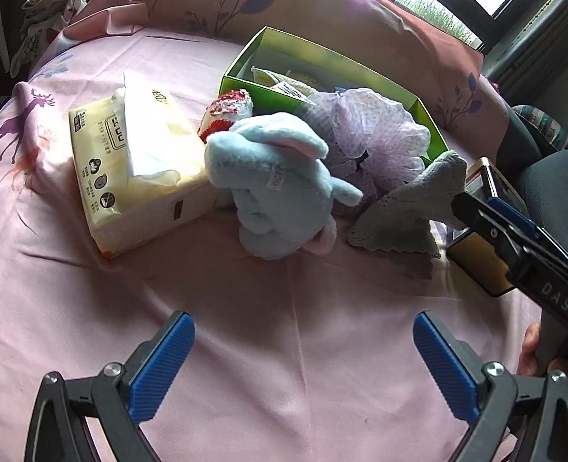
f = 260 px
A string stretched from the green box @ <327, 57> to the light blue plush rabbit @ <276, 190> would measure 30.2 cm.
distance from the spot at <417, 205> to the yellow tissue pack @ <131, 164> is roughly 22.3 cm
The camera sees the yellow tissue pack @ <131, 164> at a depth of 11.6 cm.
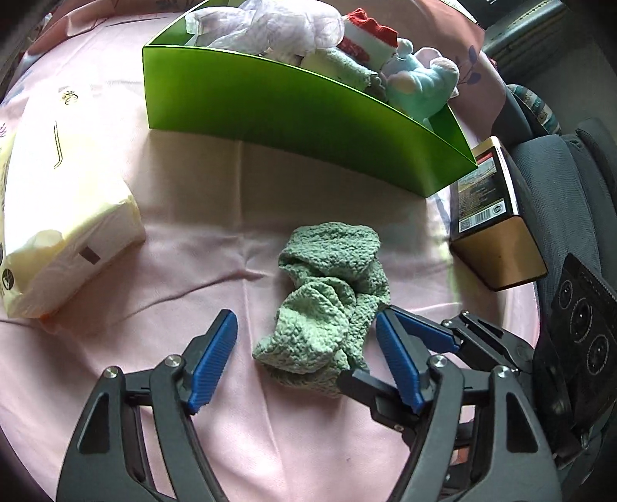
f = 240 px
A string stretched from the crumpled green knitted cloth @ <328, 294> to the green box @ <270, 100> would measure 11.7 cm.
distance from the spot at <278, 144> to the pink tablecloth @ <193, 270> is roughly 10.7 cm
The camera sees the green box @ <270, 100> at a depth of 12.0 cm.
